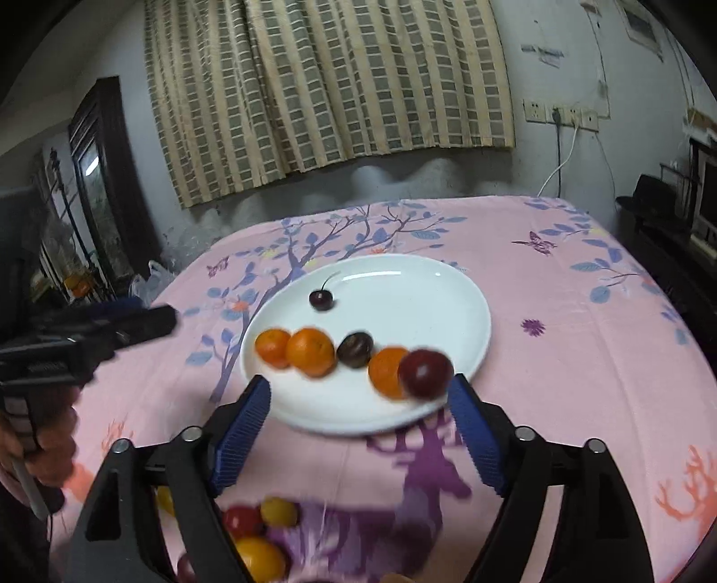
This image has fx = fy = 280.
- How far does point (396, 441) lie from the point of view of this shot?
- Point (396, 441) sits 19.1 cm from the camera.
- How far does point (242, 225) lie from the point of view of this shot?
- Point (242, 225) sits 116.5 cm from the camera.
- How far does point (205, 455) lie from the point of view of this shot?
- Point (205, 455) sits 6.5 cm from the camera.
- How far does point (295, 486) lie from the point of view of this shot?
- Point (295, 486) sits 17.4 cm from the camera.
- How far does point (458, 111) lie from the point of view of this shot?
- Point (458, 111) sits 62.6 cm from the camera.
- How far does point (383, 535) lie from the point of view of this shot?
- Point (383, 535) sits 13.3 cm from the camera.
